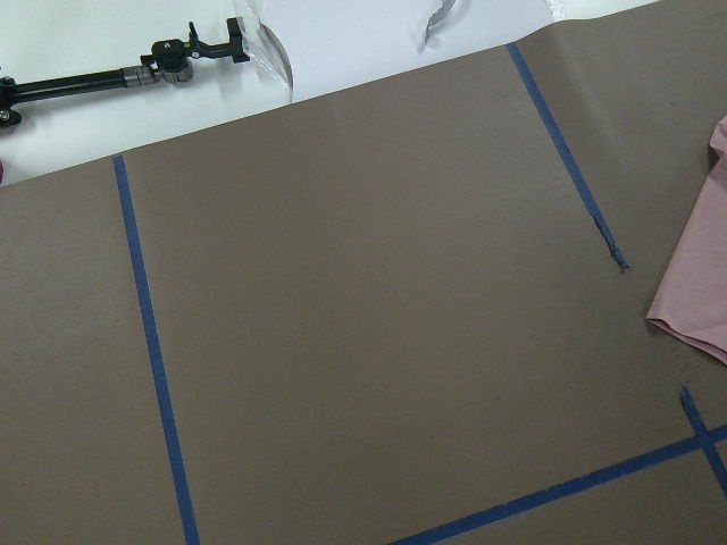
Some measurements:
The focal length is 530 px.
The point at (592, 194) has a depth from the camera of 48.1 cm.
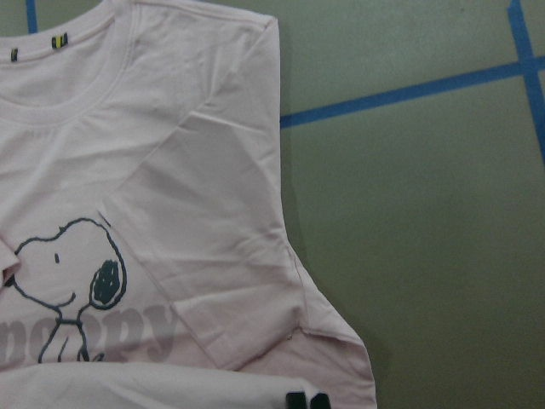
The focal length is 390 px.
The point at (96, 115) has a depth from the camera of 34.2 cm.
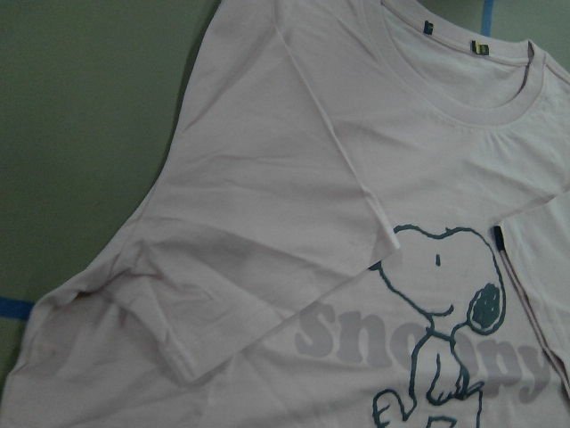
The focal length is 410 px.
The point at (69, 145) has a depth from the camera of 23.9 cm.
